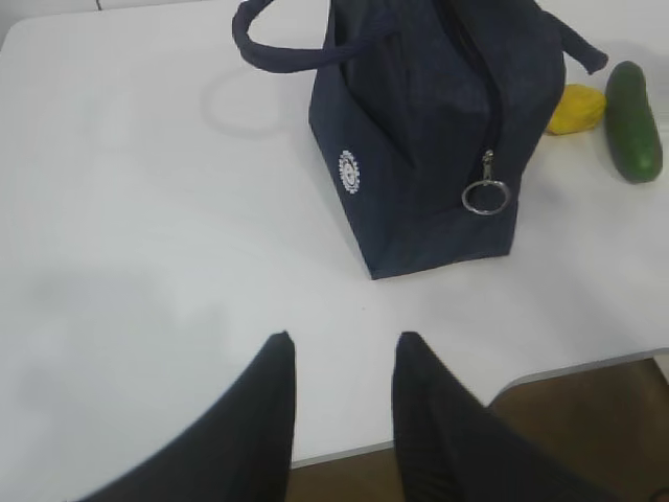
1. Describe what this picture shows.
A dark navy bag with a strap and a metal ring stands on a white table, with a yellow item and a long green item behind it to the right, and two dark gripper fingers in the foreground.
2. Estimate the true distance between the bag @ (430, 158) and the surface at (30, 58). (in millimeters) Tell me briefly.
approx 519 millimeters
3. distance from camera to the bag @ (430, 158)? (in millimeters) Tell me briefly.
About 309 millimeters from the camera.
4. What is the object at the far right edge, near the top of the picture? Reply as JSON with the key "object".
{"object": "dark green cucumber-shaped item"}
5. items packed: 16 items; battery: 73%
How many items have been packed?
16 items
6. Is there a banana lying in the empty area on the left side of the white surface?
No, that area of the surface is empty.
